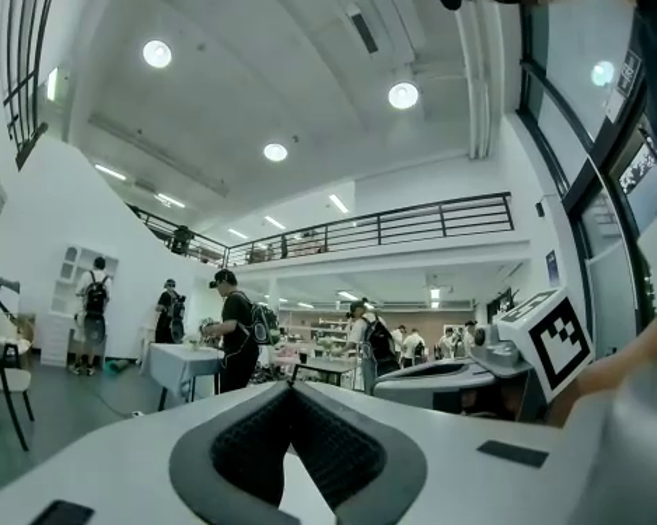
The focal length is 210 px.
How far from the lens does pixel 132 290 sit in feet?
9.745

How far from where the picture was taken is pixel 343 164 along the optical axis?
5.896 metres

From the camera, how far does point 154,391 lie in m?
1.967

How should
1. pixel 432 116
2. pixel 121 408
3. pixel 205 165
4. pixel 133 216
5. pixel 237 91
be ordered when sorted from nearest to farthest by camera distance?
pixel 121 408
pixel 133 216
pixel 237 91
pixel 432 116
pixel 205 165

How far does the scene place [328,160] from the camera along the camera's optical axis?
19.995 feet

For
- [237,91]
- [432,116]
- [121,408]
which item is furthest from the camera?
[432,116]

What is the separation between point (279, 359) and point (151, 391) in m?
3.321

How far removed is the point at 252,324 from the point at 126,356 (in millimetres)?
3385

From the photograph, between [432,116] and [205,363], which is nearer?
[205,363]

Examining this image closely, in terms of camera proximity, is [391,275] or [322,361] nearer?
[322,361]

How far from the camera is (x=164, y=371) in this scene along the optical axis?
4.705ft

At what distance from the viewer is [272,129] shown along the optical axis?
17.198 feet

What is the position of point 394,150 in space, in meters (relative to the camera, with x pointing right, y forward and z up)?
(1.784, 5.297, 2.924)

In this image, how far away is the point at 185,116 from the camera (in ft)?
14.301

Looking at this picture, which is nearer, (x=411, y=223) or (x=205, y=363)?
(x=205, y=363)

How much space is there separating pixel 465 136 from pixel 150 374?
7.330 meters

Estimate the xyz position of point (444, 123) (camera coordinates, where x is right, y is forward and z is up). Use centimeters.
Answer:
(302.5, 471.6, 347.5)

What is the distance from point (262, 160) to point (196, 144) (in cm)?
213.8

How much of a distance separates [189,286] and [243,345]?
3.653m

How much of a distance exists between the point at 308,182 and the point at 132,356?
6444mm

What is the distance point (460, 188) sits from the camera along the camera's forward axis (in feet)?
14.447

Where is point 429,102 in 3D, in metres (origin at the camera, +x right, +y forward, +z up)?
(2.529, 4.373, 3.793)

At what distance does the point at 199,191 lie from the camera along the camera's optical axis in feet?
24.035
